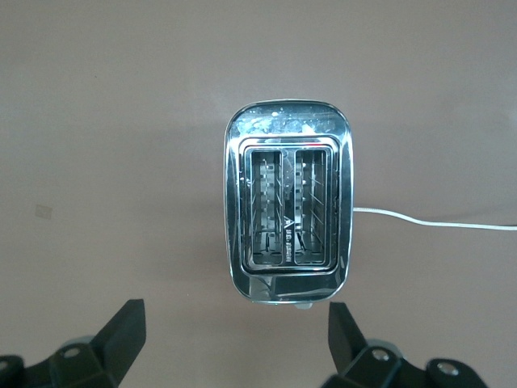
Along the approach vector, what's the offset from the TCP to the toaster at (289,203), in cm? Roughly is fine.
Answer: Looks like 22 cm.
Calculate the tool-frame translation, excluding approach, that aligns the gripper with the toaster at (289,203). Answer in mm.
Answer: Shift 48 mm to the right and 25 mm up.
